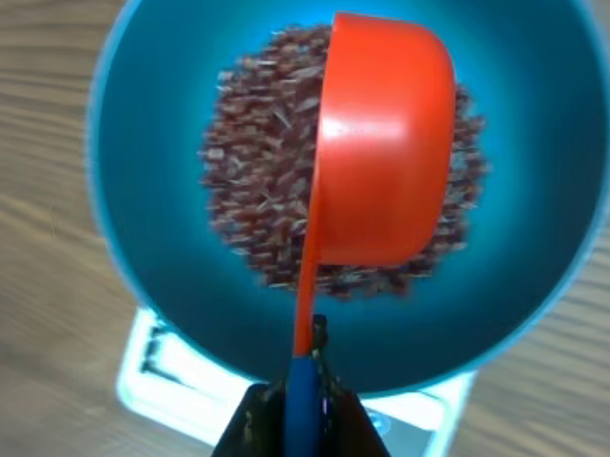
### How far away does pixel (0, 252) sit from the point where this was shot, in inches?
12.0 in

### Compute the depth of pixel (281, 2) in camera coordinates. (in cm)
22.2 cm

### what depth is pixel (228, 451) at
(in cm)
6.8 cm

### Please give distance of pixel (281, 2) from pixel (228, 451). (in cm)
19.5 cm

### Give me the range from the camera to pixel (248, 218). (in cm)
22.8 cm

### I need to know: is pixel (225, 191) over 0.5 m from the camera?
no

